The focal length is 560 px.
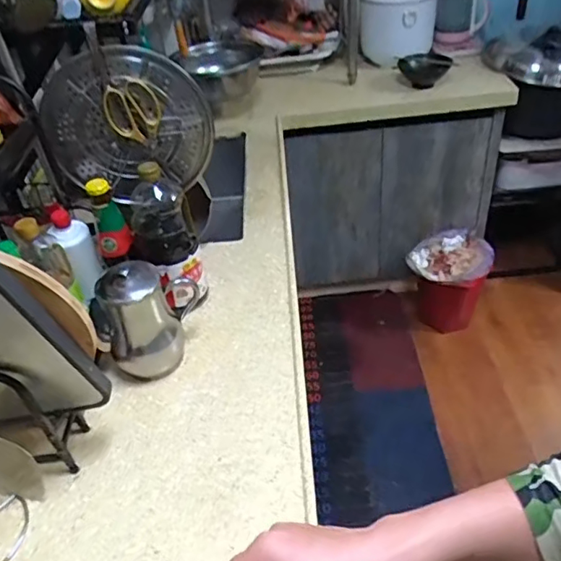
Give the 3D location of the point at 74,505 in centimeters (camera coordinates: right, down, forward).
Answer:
(-28.6, 31.3, 78.1)

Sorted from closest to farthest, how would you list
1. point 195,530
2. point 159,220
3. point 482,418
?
point 195,530, point 159,220, point 482,418

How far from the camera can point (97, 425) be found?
34.83 inches

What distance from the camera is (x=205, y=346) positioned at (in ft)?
3.233

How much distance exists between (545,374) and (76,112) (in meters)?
1.540

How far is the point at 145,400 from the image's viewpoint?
91.5 cm

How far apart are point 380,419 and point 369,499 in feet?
0.771

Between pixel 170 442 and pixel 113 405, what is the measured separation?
0.427 feet

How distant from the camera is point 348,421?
1707 mm

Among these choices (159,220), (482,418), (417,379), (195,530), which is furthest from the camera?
(417,379)

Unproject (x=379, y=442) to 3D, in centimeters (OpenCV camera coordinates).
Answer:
(29.6, 48.4, 167.3)

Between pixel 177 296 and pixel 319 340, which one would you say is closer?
pixel 177 296

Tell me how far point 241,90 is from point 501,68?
891 millimetres

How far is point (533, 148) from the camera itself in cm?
172.8

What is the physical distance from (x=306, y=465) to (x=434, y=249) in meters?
1.228

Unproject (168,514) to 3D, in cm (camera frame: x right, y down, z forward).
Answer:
(-15.1, 31.6, 75.9)

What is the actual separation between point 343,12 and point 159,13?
0.737 metres

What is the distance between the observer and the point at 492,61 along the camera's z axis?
1.856 meters

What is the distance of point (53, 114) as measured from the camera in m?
1.018

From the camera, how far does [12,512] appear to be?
78.3 centimetres

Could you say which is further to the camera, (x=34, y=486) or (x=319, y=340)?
(x=319, y=340)

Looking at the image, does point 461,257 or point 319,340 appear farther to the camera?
point 319,340

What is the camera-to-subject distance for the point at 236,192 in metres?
1.813
